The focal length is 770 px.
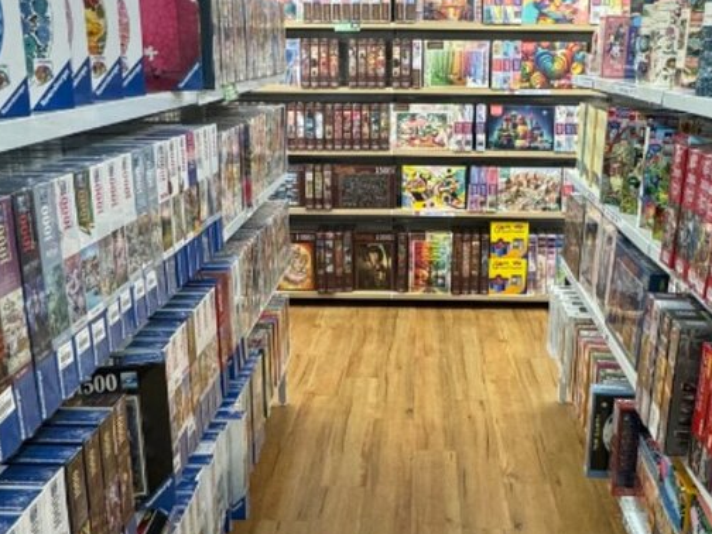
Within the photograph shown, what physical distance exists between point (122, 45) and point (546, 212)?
3.66m

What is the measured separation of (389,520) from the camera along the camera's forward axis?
2777 millimetres

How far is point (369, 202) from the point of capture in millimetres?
4963

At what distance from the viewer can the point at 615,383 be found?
2.73m

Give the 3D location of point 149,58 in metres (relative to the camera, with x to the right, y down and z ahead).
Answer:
(-0.50, -0.51, 1.89)

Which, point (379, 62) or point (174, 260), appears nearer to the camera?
point (174, 260)

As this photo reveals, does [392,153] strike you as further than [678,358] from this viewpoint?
Yes

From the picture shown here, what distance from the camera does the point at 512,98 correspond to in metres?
5.02

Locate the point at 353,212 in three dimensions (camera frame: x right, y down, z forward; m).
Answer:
(-0.01, -0.35, 4.97)

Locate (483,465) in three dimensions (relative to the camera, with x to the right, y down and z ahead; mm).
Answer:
(519, 797, 3126)

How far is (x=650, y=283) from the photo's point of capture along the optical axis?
87.1 inches

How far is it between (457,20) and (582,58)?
82 cm

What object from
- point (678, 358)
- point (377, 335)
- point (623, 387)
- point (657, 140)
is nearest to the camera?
point (678, 358)

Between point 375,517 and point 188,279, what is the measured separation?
1.22 m

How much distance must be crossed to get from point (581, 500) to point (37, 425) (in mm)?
2189

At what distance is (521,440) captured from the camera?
10.9 ft

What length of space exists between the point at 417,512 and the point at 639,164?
4.76 feet

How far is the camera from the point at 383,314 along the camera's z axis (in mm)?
4977

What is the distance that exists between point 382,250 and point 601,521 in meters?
2.57

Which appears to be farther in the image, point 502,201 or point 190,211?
point 502,201

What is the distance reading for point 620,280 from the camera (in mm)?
2495

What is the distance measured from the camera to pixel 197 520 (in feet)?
7.07

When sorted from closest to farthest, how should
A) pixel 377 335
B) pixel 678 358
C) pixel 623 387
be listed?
pixel 678 358, pixel 623 387, pixel 377 335
